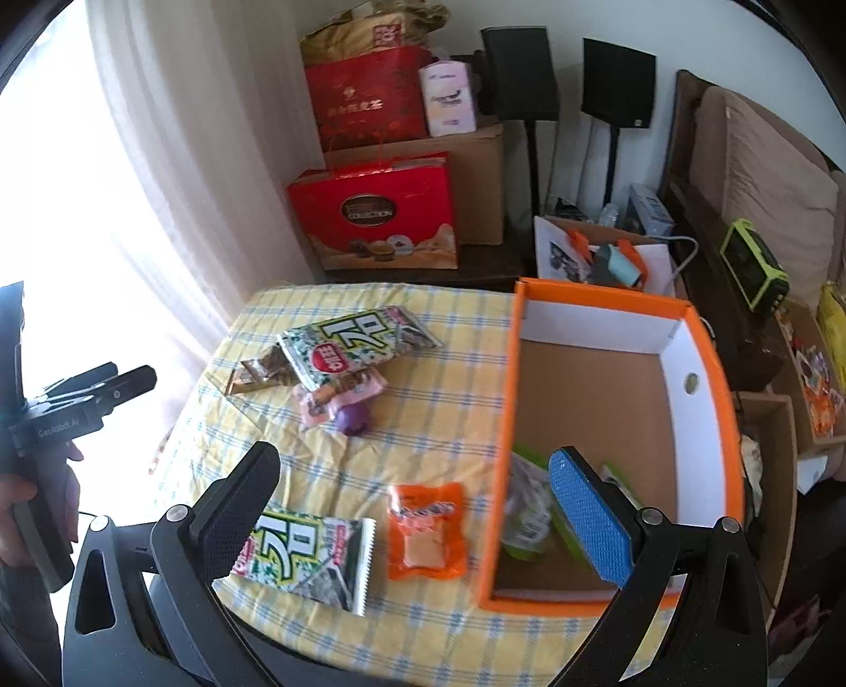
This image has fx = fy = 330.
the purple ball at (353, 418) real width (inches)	1
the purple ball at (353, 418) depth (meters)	0.27
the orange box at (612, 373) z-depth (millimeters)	271
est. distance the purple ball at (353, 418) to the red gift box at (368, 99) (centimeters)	59
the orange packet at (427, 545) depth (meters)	0.21
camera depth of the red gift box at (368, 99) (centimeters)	49
